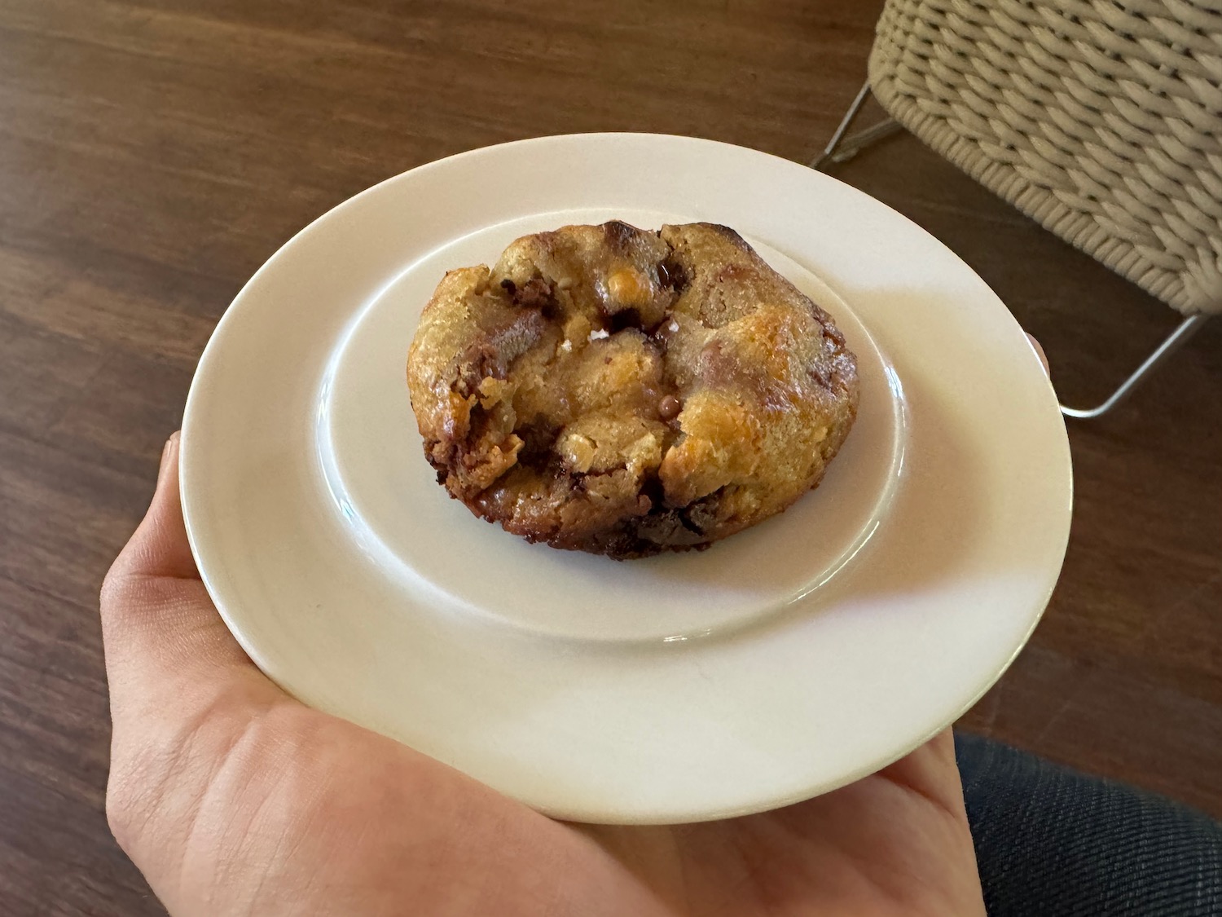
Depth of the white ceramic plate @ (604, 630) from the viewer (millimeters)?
The estimated depth of the white ceramic plate @ (604, 630) from the camera is 224 millimeters.
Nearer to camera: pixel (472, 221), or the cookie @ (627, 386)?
Looking at pixel (472, 221) and the cookie @ (627, 386), the camera sits closer to the cookie @ (627, 386).
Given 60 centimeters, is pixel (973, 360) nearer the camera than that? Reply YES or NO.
YES
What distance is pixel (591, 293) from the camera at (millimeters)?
Looking through the camera, pixel (591, 293) is about 247 millimeters away.
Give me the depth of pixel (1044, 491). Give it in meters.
Relative to the camera, pixel (1044, 491) sits at a depth of 0.240 meters.
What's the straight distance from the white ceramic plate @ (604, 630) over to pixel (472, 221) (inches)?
The 3D distance between the white ceramic plate @ (604, 630) and pixel (472, 221) comes to 4.2 inches.
